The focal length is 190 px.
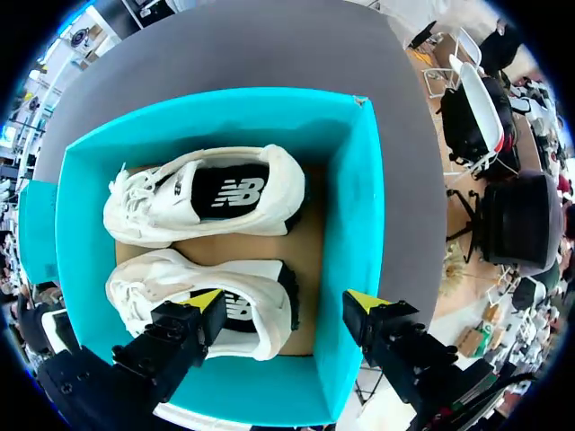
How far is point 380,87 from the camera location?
25.5cm

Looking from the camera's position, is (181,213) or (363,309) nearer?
(363,309)

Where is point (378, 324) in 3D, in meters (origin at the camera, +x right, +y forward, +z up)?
(0.039, 0.063, -0.043)

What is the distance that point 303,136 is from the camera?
0.561 ft

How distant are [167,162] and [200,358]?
26.9 centimetres

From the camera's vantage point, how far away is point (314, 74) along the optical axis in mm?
253

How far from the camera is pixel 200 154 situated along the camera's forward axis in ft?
0.49

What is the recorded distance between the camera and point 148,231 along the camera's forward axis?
15.1 centimetres

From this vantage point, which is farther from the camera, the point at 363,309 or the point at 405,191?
the point at 405,191

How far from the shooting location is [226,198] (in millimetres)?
199

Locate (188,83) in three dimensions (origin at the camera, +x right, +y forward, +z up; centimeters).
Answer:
(-18.1, 25.0, 25.3)

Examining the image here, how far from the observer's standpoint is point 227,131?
0.16 m

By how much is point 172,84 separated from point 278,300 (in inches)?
16.11

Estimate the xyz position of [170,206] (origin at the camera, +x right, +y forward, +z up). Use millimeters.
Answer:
(-99, 142, 12)

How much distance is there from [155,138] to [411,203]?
14.13 inches

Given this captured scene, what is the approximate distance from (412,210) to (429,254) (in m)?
0.09

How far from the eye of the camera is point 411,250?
25.1 cm

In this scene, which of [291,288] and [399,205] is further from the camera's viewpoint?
[399,205]

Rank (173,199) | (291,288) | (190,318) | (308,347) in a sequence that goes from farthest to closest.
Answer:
1. (308,347)
2. (291,288)
3. (173,199)
4. (190,318)

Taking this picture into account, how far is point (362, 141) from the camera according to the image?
0.401 feet

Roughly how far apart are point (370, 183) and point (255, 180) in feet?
0.40

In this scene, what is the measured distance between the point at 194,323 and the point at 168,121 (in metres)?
0.16

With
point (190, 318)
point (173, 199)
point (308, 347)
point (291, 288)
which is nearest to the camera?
point (190, 318)
